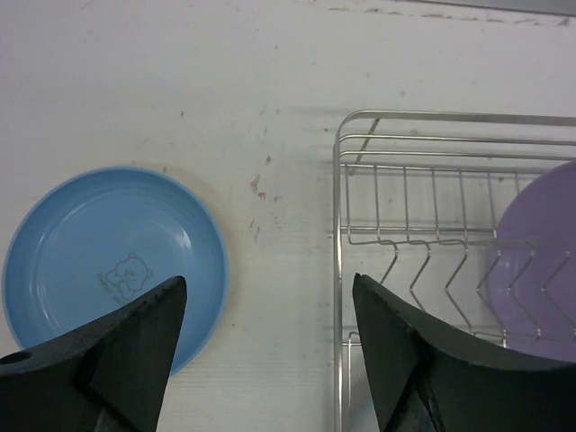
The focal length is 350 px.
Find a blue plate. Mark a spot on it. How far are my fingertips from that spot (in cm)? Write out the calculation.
Where the fingertips would meet: pixel (274, 276), depth ~ 14.8 cm
Blue plate: pixel (117, 229), depth ~ 33.8 cm
Ahead = object depth - fingertip depth = 33.8 - 14.8 = 19.0 cm
Right of the fingertips ~ -16.2 cm
Down from the fingertips ~ -1.4 cm
Straight-line distance = sqrt(ahead**2 + right**2 + down**2) = sqrt(19.0**2 + (-16.2)**2 + (-1.4)**2) = 25.0 cm
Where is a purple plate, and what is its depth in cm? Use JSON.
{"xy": [538, 274], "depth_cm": 32.1}
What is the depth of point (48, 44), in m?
0.372
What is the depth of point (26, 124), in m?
0.359
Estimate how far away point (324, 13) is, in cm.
39.8
